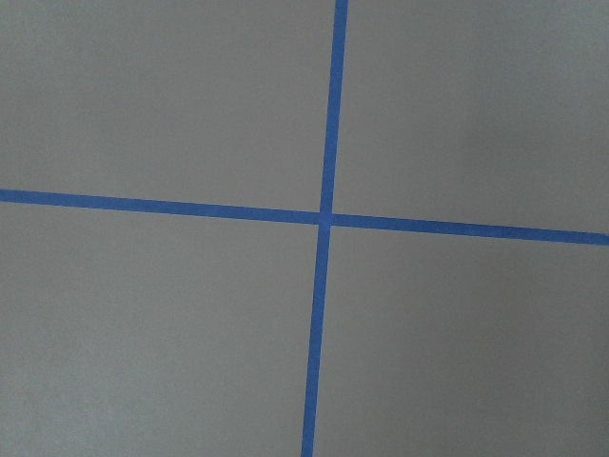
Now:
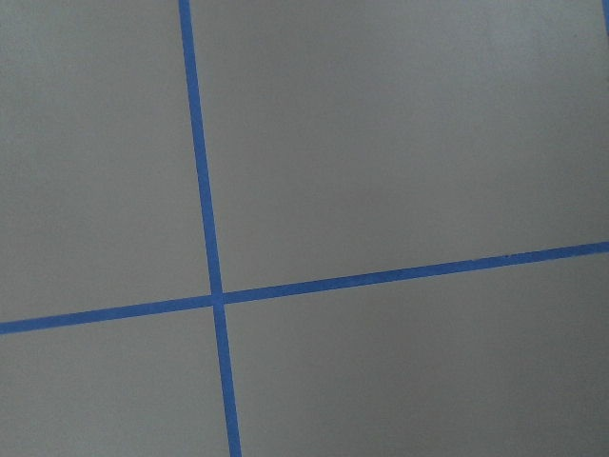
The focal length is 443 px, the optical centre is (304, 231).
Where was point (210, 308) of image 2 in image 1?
[316, 227]
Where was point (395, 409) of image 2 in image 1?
[482, 370]
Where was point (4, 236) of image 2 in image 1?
[112, 104]
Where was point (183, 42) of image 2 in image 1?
out of view
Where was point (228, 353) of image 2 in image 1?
[325, 277]
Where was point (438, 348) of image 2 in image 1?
[542, 318]
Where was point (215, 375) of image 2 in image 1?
[307, 296]
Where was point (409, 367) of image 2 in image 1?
[508, 331]
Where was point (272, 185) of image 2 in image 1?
[409, 107]
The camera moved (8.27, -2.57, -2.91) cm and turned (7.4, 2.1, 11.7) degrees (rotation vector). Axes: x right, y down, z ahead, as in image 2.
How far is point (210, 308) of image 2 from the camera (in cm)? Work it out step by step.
Same point in image 1: (316, 227)
Lens distortion: small
Without the rotation = (316, 227) rotated by (-7.4, -2.1, -11.7) degrees = (305, 283)
Parallax in x = 305 - 210 = 95 px
Pixels from centre = 305 - 304 = 1 px
Depth = (focal length × move right - pixels from centre × move ahead) / parallax = (443 × 8.27 - 1 × (-2.91)) / 95 = (3663.61 - (-2.91)) / 95 = 3666.52 / 95 = 38.6 cm
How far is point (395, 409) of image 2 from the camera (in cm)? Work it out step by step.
Same point in image 1: (482, 370)
Lens distortion: small
Without the rotation = (482, 370) rotated by (-7.4, -2.1, -11.7) degrees = (502, 393)
Parallax in x = 502 - 395 = 107 px
Pixels from centre = 502 - 304 = 198 px
Depth = (focal length × move right - pixels from centre × move ahead) / parallax = (443 × 8.27 - 198 × (-2.91)) / 107 = (3663.61 - (-576.18)) / 107 = 4239.79 / 107 = 39.6 cm
